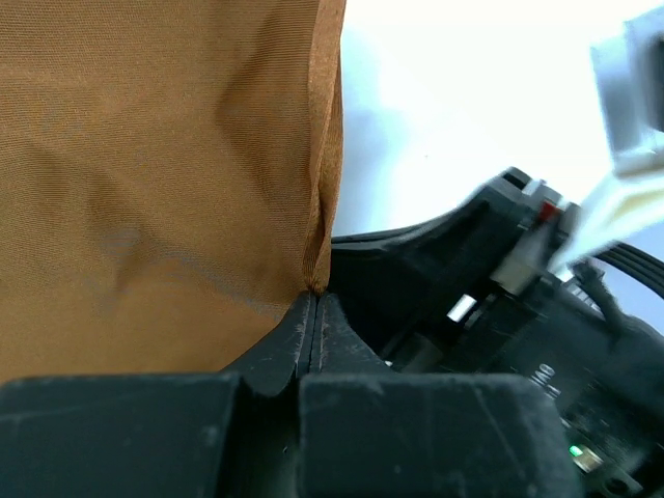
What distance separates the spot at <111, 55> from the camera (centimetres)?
13.9
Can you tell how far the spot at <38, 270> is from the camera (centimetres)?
15.2
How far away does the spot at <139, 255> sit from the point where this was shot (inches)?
6.7
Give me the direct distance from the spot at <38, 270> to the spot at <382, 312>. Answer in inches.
5.2
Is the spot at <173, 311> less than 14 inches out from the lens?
Yes
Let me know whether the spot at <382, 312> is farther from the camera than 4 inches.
Yes
